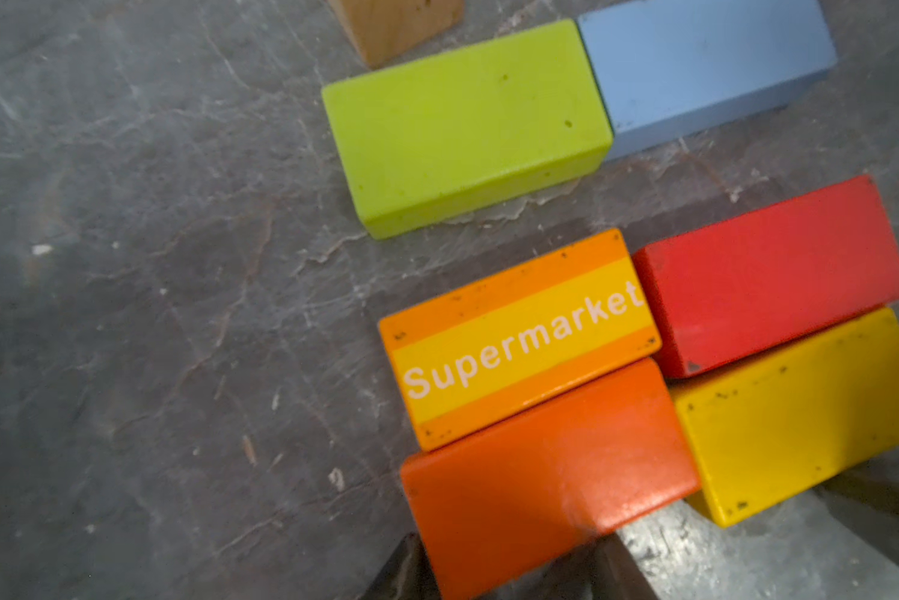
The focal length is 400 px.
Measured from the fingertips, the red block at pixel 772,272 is 8.9 cm away.
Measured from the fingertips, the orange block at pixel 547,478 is 2.5 cm away.
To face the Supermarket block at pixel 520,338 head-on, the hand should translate 0.3 cm right and 4.7 cm up.
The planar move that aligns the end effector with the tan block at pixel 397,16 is 2.6 cm left and 10.8 cm up.
